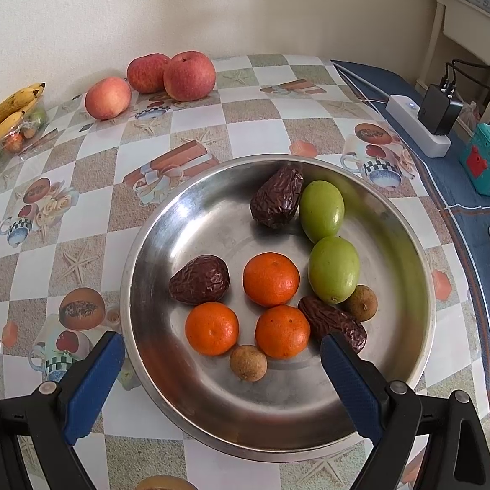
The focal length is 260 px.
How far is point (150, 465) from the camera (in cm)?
14.4
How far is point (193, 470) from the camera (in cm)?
14.1
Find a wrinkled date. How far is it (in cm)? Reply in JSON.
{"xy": [325, 318], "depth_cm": 15.8}
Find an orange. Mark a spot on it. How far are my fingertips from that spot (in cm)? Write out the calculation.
Where the fingertips would meet: at (222, 333), depth ≈ 12.9 cm
Orange: at (269, 274), depth ≈ 16.9 cm
Ahead = object depth - fingertip depth = 16.9 - 12.9 = 4.0 cm
Right of the fingertips ≈ 3.1 cm
Down from the fingertips ≈ -2.9 cm
Total distance = sqrt(ahead^2 + right^2 + down^2) = sqrt(4.0^2 + 3.1^2 + (-2.9)^2) = 5.8 cm
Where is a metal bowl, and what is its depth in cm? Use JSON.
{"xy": [285, 416], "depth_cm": 15.1}
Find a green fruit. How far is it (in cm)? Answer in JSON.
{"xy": [334, 259], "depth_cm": 16.1}
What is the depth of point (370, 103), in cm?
29.5
